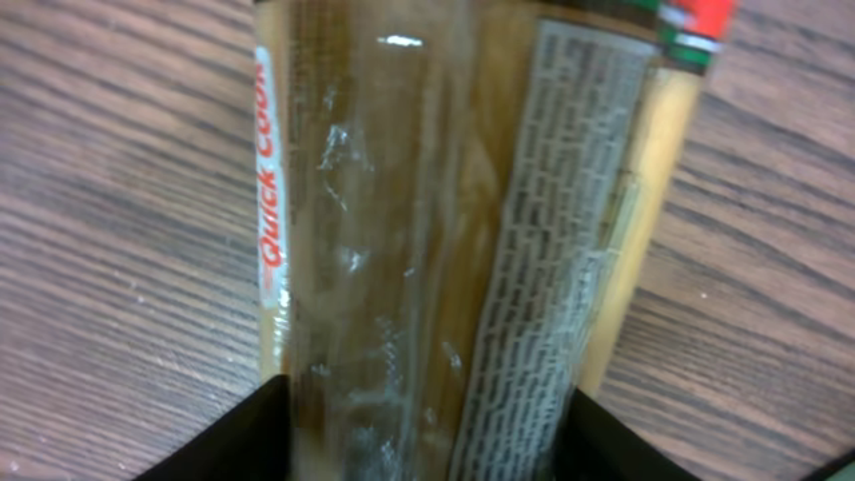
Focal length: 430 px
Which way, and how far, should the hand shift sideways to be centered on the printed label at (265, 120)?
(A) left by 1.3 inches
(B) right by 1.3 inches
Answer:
A
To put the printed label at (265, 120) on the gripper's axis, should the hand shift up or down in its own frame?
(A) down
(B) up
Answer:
B
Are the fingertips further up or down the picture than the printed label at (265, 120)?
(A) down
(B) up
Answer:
A
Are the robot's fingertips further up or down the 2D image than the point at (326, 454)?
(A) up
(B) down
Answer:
A
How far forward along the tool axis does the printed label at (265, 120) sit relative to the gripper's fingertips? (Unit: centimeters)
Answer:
2.0 centimeters
